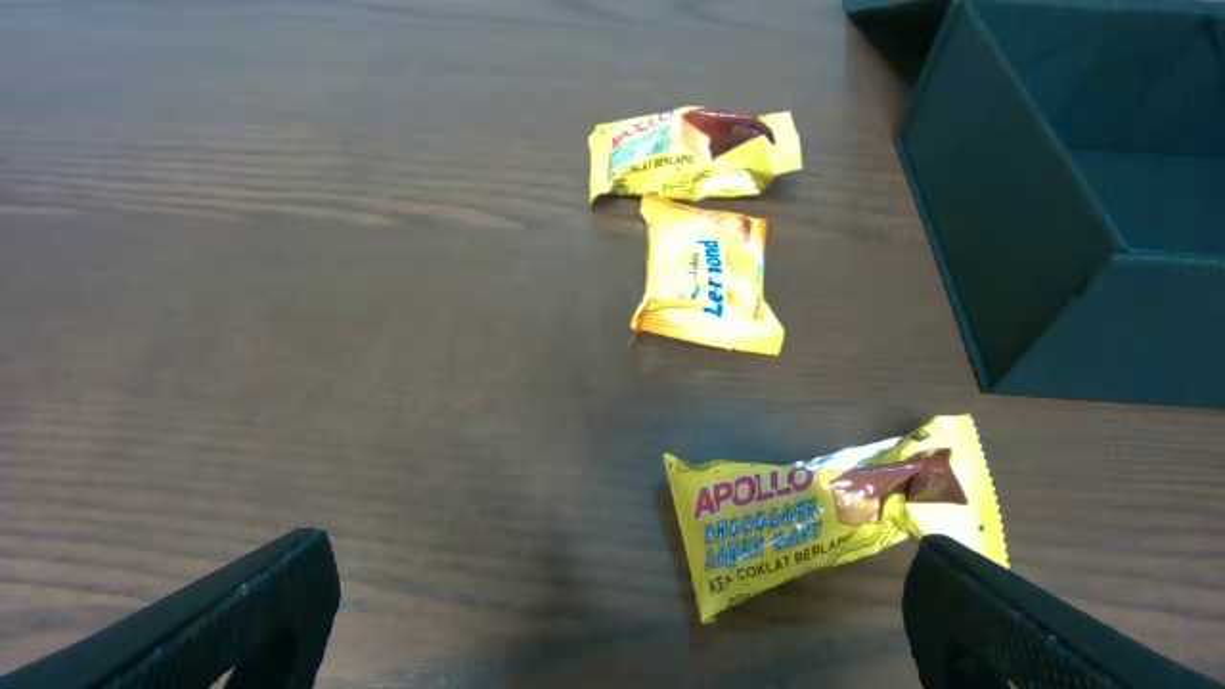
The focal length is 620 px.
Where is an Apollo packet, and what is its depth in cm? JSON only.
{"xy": [833, 515], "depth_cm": 18.4}
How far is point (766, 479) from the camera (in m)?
0.192
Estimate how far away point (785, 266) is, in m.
0.293
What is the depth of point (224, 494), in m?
0.219
